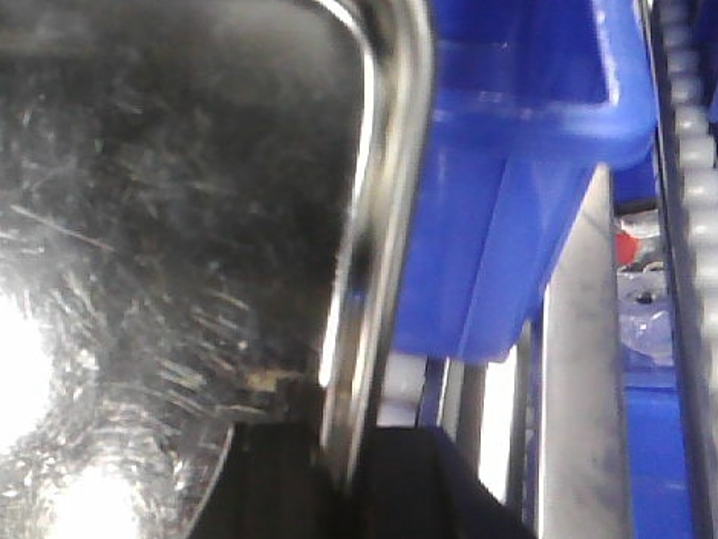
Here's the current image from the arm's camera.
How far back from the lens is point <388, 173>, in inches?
Seen from the camera, point <388, 173> lies at a depth of 5.3 inches.
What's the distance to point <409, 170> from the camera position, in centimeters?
The estimated depth of point <409, 170> from the camera is 13.0 centimeters.
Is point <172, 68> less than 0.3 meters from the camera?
yes
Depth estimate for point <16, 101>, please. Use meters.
The depth of point <16, 101> is 0.156 meters.
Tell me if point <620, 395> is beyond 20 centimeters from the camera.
yes
